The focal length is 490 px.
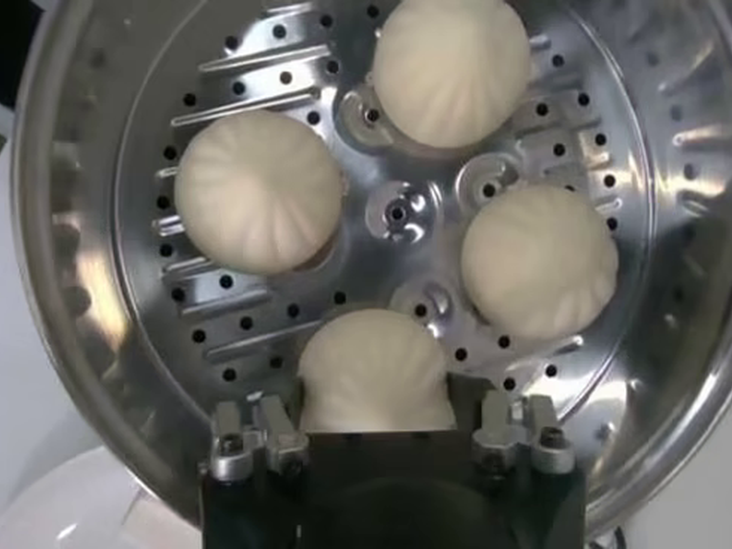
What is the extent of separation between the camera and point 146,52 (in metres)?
0.22

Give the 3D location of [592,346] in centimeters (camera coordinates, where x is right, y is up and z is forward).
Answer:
(11.1, -3.6, 24.0)

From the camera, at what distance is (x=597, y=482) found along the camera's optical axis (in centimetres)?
19.7

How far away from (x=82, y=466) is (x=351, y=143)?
31.2 cm

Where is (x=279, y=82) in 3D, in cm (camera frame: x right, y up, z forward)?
(-4.4, 9.6, 24.9)

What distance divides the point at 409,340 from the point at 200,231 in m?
0.10

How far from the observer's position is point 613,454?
0.20 meters

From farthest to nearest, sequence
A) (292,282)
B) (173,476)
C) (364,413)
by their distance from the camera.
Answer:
(292,282) > (364,413) > (173,476)

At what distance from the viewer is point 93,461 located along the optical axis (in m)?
0.36

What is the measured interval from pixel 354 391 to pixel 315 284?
0.06m

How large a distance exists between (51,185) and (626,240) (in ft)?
0.83

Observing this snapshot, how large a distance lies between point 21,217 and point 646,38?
273 mm

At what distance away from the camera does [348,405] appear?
8.31 inches

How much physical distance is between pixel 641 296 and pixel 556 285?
55 millimetres

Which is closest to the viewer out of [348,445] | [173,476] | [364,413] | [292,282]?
[348,445]

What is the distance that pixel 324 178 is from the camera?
0.713ft

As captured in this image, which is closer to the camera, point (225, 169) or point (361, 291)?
point (225, 169)

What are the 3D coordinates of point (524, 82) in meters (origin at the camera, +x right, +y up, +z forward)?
(0.073, 0.089, 0.228)

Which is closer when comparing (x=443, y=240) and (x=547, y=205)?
(x=547, y=205)

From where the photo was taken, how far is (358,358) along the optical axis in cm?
22.0

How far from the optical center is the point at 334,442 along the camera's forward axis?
16.3cm

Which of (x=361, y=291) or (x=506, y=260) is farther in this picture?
(x=361, y=291)

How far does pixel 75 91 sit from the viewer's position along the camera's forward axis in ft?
0.63
